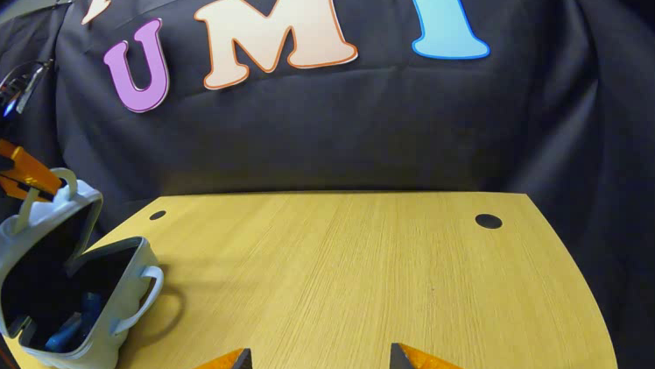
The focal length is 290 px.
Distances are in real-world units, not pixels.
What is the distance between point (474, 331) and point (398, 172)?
439 millimetres

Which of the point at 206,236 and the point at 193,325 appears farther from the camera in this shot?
the point at 206,236

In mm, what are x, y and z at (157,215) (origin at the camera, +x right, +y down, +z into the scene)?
(-501, 81, 718)

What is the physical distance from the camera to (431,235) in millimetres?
476

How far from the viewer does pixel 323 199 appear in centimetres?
66.5

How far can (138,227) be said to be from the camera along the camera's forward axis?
2.170 ft

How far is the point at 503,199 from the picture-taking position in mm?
573

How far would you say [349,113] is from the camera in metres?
0.60

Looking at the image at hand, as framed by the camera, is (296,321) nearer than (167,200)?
Yes

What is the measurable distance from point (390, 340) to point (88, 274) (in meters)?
0.60

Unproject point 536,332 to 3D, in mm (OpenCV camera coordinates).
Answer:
(273, 192, 234)

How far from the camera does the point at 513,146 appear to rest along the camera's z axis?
0.55 m

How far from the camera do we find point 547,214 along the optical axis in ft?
1.92

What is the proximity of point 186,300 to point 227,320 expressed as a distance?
97mm

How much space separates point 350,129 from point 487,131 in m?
0.31

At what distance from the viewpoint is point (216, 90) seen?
2.080ft
